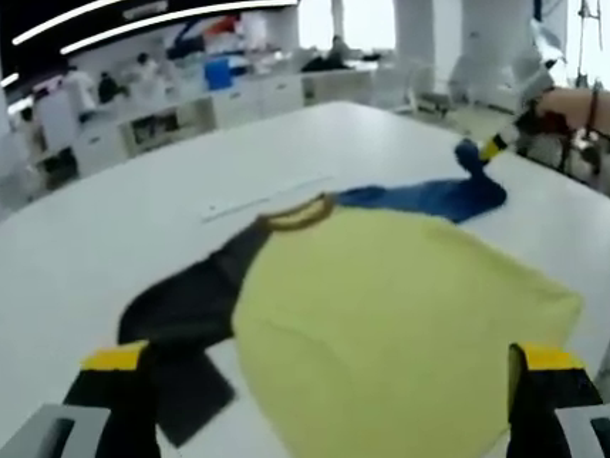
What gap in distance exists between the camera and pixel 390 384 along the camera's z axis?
0.241m

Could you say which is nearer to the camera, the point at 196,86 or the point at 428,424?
the point at 428,424

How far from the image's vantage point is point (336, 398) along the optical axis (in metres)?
0.238

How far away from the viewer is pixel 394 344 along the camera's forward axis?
276mm

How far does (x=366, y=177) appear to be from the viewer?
59.2cm

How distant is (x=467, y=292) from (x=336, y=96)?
3351mm

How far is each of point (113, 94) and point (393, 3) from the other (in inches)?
225.05

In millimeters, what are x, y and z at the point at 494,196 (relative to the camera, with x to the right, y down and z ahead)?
(343, -57, 472)

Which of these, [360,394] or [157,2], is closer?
[360,394]

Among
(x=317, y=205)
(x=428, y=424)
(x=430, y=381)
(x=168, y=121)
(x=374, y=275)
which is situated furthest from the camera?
(x=168, y=121)

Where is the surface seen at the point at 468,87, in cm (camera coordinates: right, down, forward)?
(190.3, -167.3, 290.9)

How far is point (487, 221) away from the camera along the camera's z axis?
42.4 cm

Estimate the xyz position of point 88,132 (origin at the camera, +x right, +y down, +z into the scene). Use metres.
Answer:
(-1.603, -0.678, 1.721)

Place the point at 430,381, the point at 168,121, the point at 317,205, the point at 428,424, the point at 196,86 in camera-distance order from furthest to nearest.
1. the point at 168,121
2. the point at 196,86
3. the point at 317,205
4. the point at 430,381
5. the point at 428,424

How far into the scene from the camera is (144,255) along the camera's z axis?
44.8 cm

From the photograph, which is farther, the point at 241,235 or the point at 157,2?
the point at 157,2

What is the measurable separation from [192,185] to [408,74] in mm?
2450

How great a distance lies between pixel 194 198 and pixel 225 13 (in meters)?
6.817

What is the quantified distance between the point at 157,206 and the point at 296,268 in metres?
0.372

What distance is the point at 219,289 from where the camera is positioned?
36.5cm

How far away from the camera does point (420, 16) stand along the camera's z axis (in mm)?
3362

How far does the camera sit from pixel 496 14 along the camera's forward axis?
303.9cm

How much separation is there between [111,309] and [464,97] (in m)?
3.776
